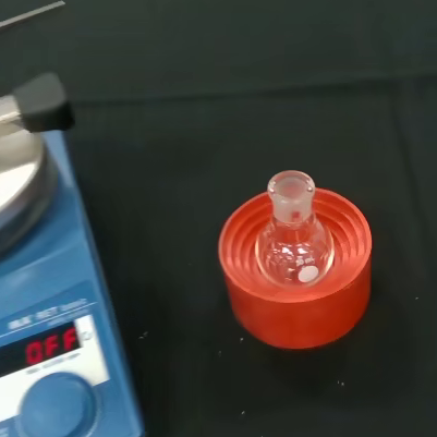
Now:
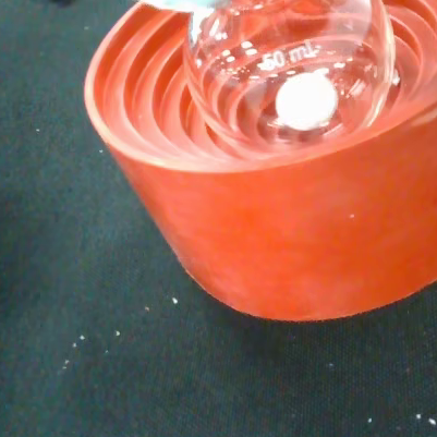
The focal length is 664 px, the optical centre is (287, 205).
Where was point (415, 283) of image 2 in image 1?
[336, 336]
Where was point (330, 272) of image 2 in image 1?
[309, 332]
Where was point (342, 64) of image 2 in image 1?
[315, 256]
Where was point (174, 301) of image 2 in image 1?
[241, 339]
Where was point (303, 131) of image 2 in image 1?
[302, 282]
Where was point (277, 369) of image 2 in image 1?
[286, 367]
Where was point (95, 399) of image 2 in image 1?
[214, 377]
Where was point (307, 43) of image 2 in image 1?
[303, 247]
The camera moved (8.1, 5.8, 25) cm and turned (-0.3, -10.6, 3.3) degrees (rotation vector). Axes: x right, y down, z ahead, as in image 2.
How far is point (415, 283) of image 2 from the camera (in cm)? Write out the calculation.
Match in image 1: (336, 336)
Lens distortion: small
With the camera's turn undone = (336, 336) rotated by (0.3, 10.6, -3.3) degrees = (470, 330)
Shift in x = 470 - 415 = 55 px
Pixels from centre = 470 - 287 = 183 px
Depth = (focal length · move right - pixels from centre · move ahead) / shift = (664 · 8.1 - 183 · 25) / 55 = (5378.4 - 4575) / 55 = 803.4 / 55 = 14.6 cm
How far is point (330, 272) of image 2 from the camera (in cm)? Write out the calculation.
Match in image 1: (309, 332)
Lens distortion: small
With the camera's turn undone = (309, 332) rotated by (0.3, 10.6, -3.3) degrees = (441, 326)
Shift in x = 441 - 330 = 111 px
Pixels from centre = 441 - 287 = 154 px
Depth = (focal length · move right - pixels from centre · move ahead) / shift = (664 · 8.1 - 154 · 25) / 111 = (5378.4 - 3850) / 111 = 1528.4 / 111 = 13.8 cm
